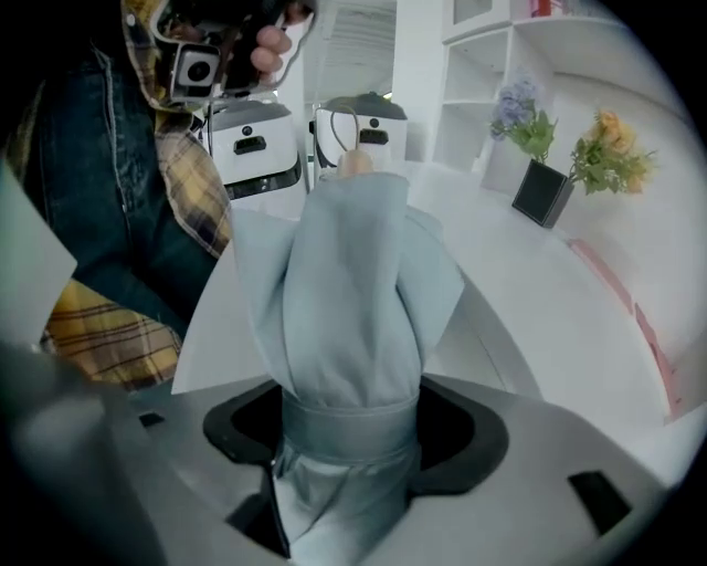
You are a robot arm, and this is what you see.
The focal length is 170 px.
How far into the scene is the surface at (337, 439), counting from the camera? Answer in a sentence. I'd estimate 0.062m.
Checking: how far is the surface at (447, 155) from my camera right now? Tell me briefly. Around 0.494m.
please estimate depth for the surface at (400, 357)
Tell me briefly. Roughly 0.069m from the viewpoint.
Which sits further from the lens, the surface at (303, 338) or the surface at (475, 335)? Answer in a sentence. That's the surface at (475, 335).
